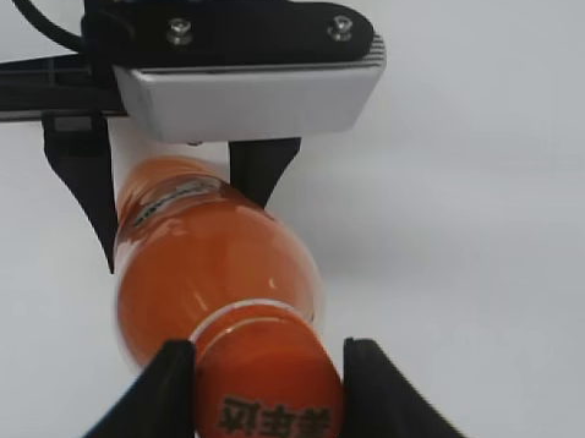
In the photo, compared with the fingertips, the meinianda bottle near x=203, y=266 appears higher.
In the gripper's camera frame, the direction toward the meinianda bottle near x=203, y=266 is up.
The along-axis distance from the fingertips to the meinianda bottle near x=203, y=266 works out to 2.8 centimetres.
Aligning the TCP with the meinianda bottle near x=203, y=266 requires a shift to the left.
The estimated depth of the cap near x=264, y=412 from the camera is 10.7 centimetres.
